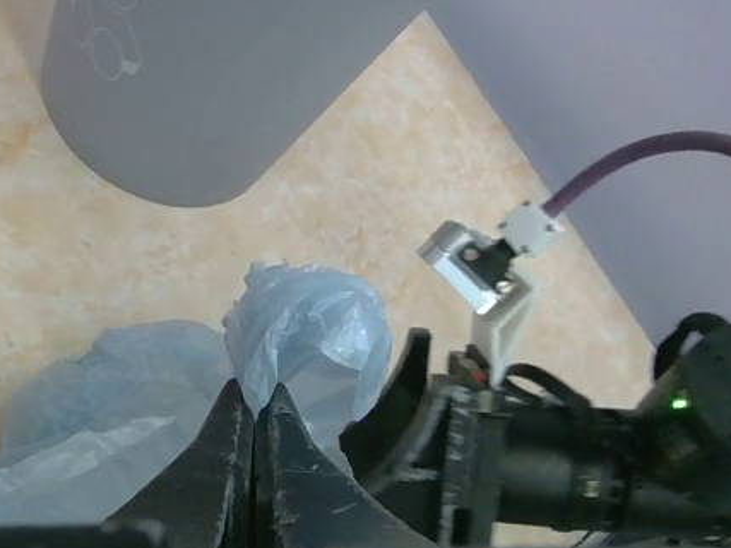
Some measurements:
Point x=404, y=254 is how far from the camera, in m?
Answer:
In camera coordinates, point x=404, y=254 has a depth of 0.666 m.
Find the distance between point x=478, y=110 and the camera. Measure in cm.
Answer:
Relative to the camera, point x=478, y=110 sits at a depth of 84.5 cm.
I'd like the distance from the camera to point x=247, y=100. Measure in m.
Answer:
Point x=247, y=100 is at a depth of 0.446 m.
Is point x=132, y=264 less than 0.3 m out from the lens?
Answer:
no
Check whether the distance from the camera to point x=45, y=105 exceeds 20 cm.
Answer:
yes
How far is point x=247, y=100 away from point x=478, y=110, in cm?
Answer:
From point x=247, y=100 to point x=478, y=110 it is 44.8 cm.
